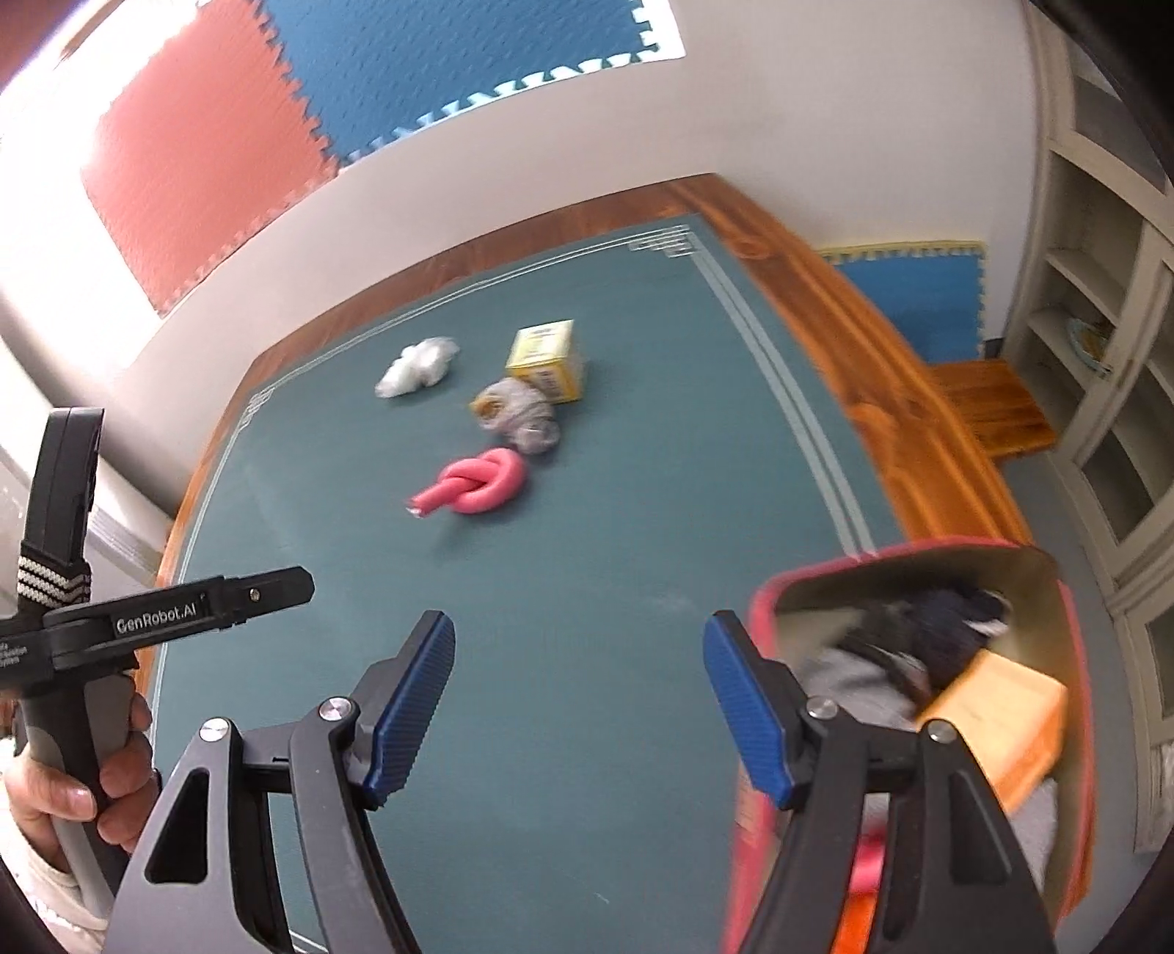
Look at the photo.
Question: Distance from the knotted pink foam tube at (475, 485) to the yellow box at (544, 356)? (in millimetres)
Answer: 109 millimetres

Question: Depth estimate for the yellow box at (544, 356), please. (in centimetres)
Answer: 32.6 centimetres

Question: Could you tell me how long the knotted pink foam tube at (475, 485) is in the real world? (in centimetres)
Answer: 8.7 centimetres

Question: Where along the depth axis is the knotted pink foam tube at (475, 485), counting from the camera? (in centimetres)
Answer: 32.0 centimetres

